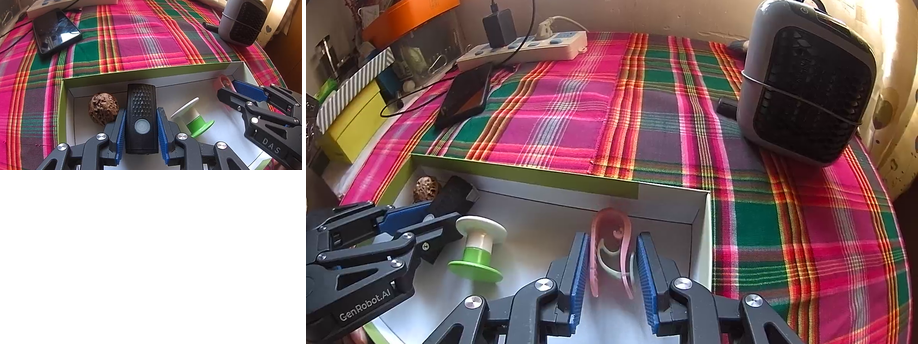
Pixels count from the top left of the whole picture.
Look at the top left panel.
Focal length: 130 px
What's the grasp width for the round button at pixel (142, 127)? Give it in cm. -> About 1.3 centimetres.
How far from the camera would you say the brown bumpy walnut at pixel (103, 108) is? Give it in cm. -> Roughly 10.4 centimetres from the viewpoint.
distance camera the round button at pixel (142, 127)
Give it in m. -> About 0.103 metres from the camera.
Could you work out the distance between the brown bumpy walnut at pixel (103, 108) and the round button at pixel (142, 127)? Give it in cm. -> They're about 3.6 centimetres apart.
